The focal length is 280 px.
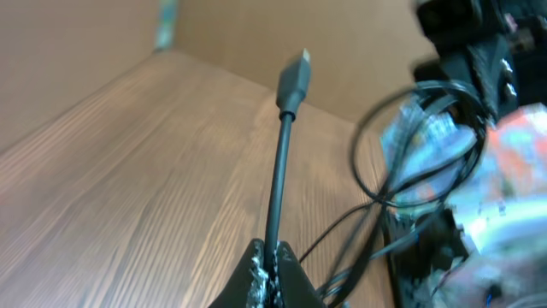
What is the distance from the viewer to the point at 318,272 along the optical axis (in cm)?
50.5

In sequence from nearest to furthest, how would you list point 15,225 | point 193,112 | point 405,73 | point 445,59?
1. point 445,59
2. point 15,225
3. point 193,112
4. point 405,73

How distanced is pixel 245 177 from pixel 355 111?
0.527m

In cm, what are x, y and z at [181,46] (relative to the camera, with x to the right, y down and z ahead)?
(-31.1, -36.0, 92.5)

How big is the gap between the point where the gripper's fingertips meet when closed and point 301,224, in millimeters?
494

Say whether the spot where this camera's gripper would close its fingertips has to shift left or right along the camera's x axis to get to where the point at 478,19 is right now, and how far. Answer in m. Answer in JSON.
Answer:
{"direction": "right", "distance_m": 0.168}

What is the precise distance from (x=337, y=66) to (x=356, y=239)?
21.29 inches

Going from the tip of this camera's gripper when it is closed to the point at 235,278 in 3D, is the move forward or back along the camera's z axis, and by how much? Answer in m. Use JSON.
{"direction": "back", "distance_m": 0.029}

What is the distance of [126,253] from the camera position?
416 millimetres

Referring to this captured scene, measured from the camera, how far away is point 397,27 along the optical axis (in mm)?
787

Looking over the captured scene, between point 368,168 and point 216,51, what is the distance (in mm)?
612

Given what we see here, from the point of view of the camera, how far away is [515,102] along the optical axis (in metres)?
0.229

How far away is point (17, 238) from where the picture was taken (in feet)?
1.253

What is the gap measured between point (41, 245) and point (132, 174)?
0.175 m

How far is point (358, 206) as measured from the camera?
676mm

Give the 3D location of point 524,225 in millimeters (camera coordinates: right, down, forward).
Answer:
(364, 104, 401)

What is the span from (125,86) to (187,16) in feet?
1.064

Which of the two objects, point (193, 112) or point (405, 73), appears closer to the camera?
point (193, 112)

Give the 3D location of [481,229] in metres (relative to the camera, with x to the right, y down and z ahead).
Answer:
(0.319, 0.116, 0.424)

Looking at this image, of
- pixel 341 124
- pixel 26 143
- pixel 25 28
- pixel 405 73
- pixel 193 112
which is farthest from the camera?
pixel 341 124

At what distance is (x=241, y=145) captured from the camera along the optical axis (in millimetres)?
690

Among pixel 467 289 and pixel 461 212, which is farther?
pixel 467 289

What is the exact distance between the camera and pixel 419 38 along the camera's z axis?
0.794 metres

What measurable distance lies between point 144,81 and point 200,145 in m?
0.270

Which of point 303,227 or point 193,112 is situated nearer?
point 303,227

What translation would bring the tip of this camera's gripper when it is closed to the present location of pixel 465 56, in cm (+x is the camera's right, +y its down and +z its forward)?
(16.4, -11.7, 14.0)

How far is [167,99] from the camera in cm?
72.5
